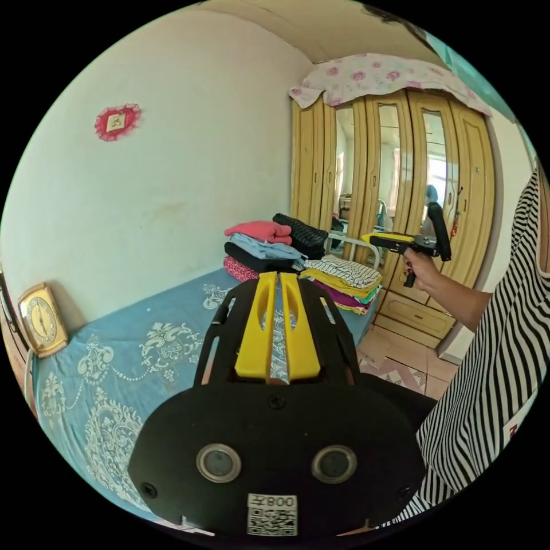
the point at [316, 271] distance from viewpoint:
1.02 meters
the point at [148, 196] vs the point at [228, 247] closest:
the point at [148, 196]
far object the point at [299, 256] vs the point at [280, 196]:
the point at [280, 196]
